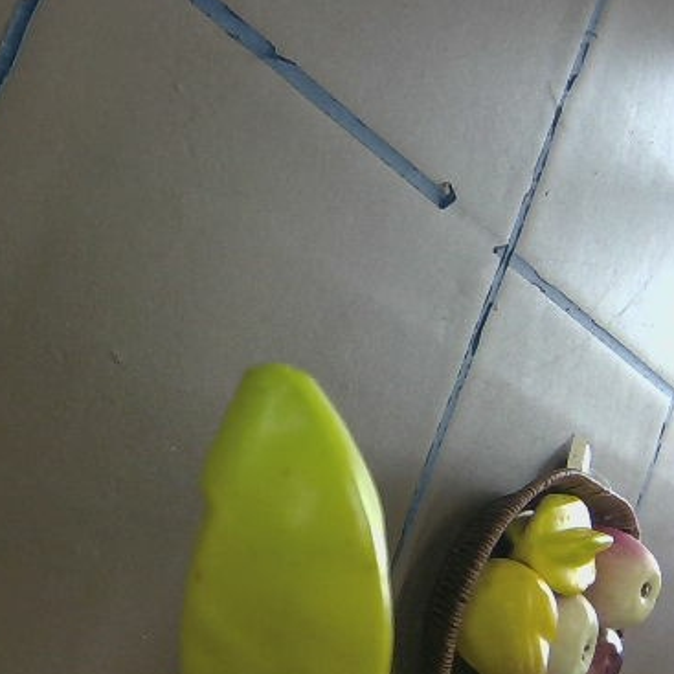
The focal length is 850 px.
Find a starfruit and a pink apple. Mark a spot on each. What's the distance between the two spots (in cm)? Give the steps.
Starfruit: at (289, 605), depth ≈ 12.8 cm
Pink apple: at (627, 586), depth ≈ 67.0 cm
Offset in the image plane ≈ 36.8 cm
Depth offset = 67.0 - 12.8 = 54.2 cm
Total distance = √(offset in the image plane² + depth offset²) = √(36.8² + 54.2²) = 65.5 cm
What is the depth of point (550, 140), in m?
0.61
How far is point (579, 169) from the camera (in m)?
0.65
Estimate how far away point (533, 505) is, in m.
0.64
